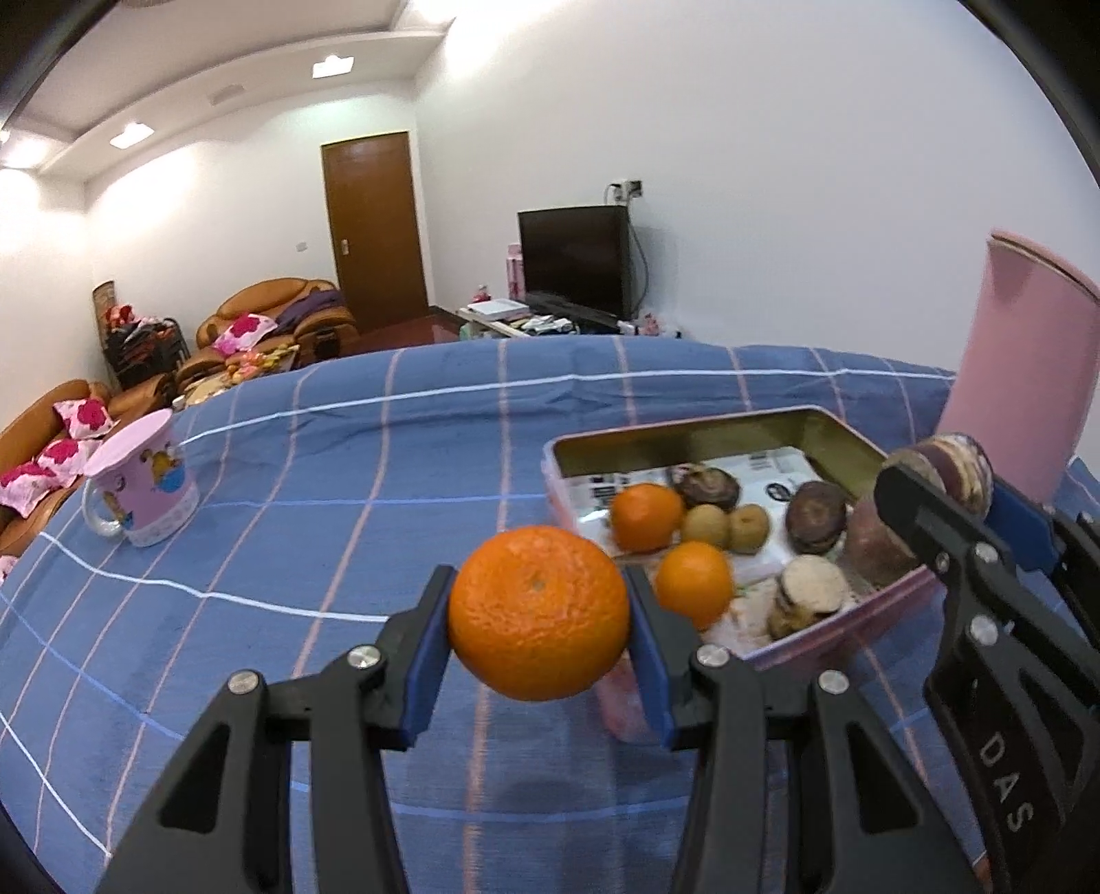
(1) how far apart the mandarin seen at (540, 606) and the blue checked cloth seen at (357, 473)
Report lengths in cm. Just the number.
Solution: 23.7
(2) How wide does the hand have to open to take the mandarin seen at (540, 606), in cm? Just the number.
Solution: 4.3
(3) Now determine: the mandarin seen at (540, 606) or the blue checked cloth, which is farther from the camera?
Solution: blue checked cloth
